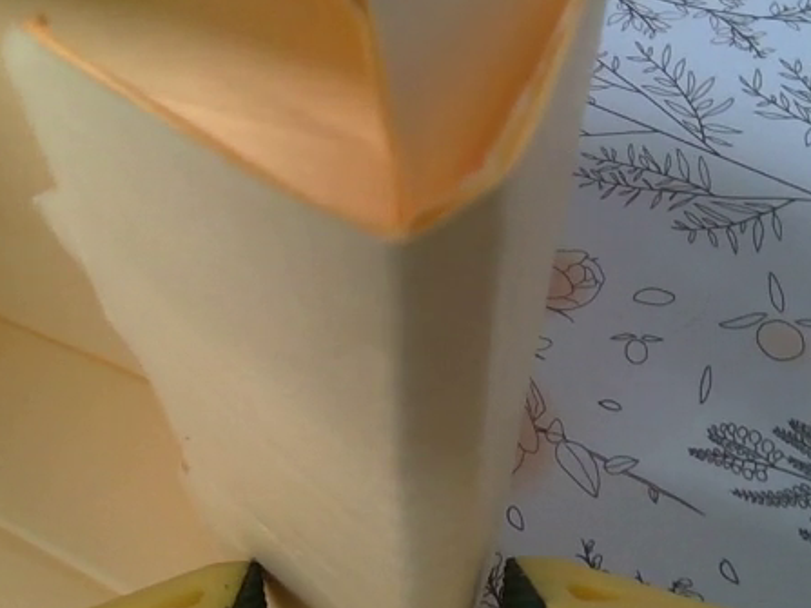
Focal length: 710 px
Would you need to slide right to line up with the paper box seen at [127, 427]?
No
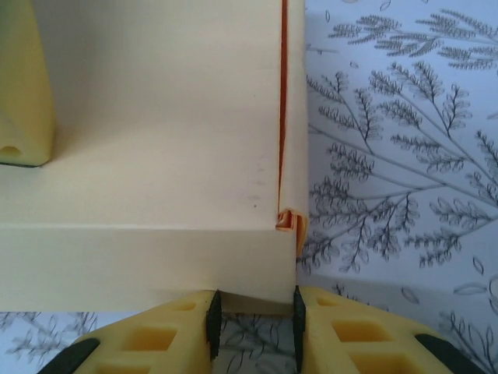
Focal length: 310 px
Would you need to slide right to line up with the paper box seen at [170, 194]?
No
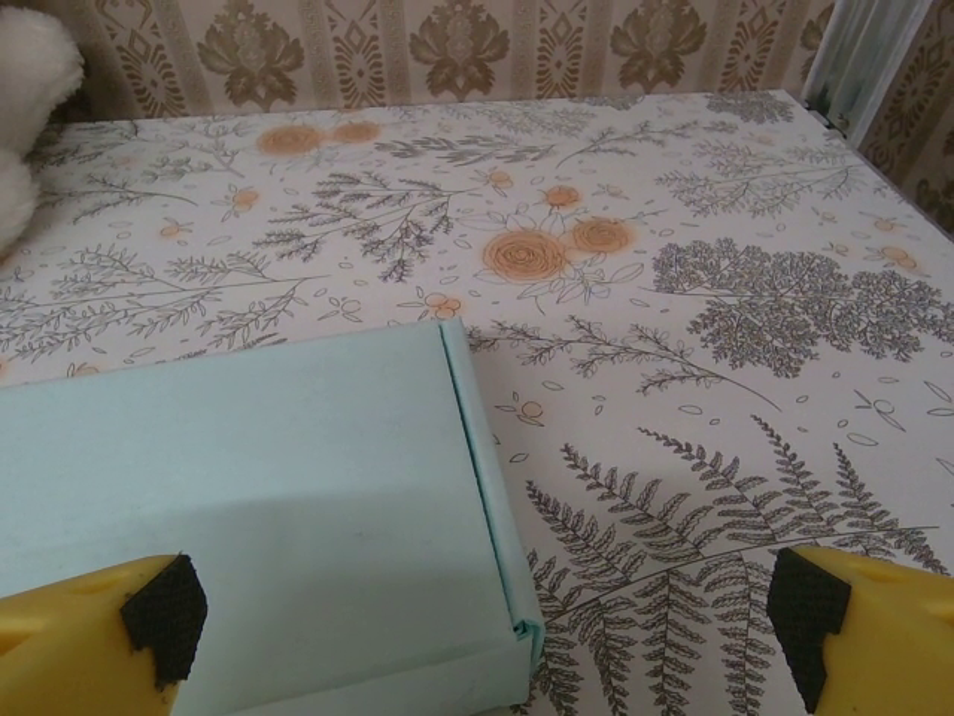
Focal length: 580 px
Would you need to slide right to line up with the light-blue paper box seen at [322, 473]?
No
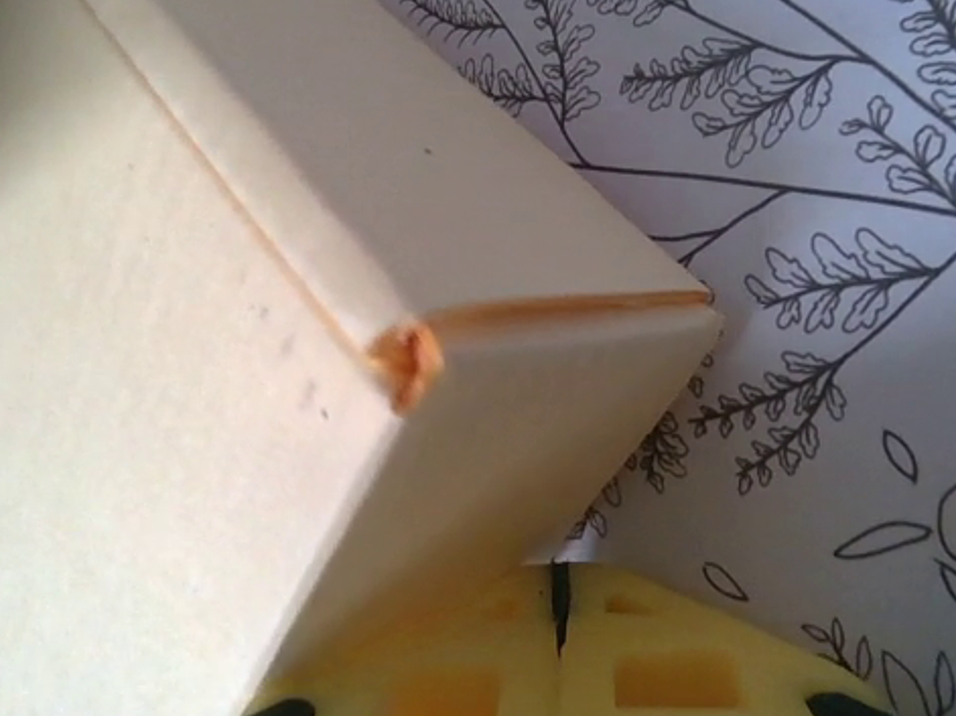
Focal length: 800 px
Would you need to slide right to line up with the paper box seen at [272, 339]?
No
